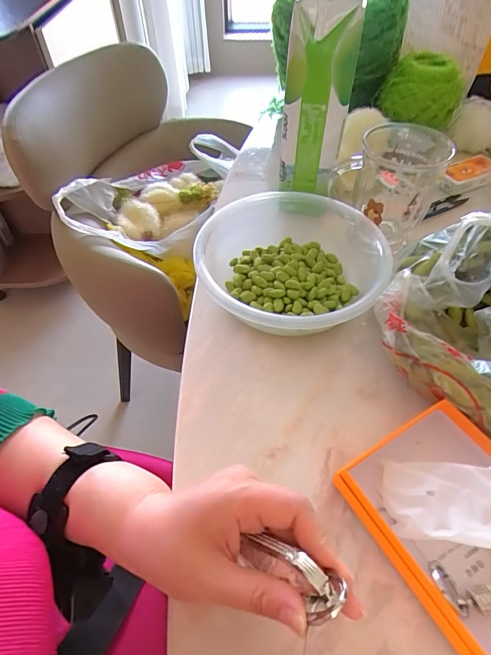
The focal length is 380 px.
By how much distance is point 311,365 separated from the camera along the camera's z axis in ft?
1.197

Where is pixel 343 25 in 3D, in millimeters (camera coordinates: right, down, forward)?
(90, -279, 355)

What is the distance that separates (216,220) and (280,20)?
0.388 m

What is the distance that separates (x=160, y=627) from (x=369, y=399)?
269 millimetres

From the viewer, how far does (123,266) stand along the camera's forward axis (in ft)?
2.031

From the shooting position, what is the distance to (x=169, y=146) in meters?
0.848

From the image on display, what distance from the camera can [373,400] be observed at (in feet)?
1.138

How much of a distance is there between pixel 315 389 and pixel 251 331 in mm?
94

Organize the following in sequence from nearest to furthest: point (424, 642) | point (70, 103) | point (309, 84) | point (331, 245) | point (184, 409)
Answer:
point (424, 642) → point (184, 409) → point (309, 84) → point (331, 245) → point (70, 103)

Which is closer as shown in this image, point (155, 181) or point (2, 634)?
point (2, 634)

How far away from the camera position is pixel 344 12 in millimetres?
348

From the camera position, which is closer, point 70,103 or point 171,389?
point 70,103

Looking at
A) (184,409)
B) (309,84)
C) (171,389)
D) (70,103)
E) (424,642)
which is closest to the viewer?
(424,642)

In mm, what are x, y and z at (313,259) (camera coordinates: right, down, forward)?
(76, -76, 429)

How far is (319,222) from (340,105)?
0.434 ft

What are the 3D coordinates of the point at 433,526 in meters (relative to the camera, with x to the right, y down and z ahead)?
(0.125, 0.133, 0.256)

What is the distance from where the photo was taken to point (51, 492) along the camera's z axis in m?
0.266

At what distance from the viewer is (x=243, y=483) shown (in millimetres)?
220

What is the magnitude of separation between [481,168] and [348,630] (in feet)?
1.893

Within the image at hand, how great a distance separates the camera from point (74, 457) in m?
0.273

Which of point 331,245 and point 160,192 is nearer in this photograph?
point 331,245

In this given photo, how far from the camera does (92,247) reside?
2.023ft

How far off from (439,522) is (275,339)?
0.203m
